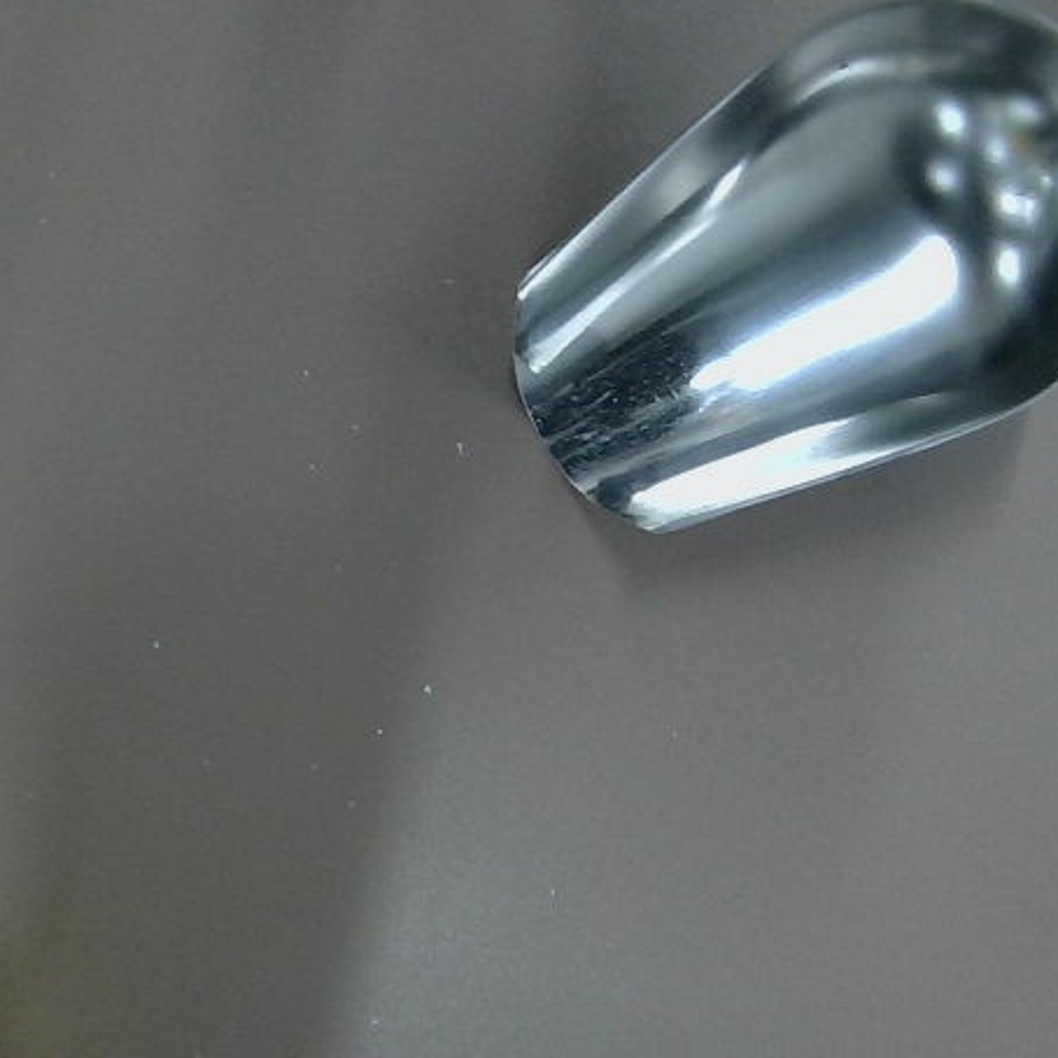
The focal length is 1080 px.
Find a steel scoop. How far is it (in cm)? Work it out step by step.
Position in the image: (854, 264)
Opposite edges: (852, 14), (988, 423)
Apparent size = √((988 − 852)² + (423 − 14)²) = 431 px
Actual size ≈ 9.7 cm
Distance from the camera = focal length × actual size ÷ apparent size = 1080 × 9.7 ÷ 431 = 24.3 cm
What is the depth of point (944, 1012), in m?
0.28
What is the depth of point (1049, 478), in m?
0.28
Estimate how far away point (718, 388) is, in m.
0.27
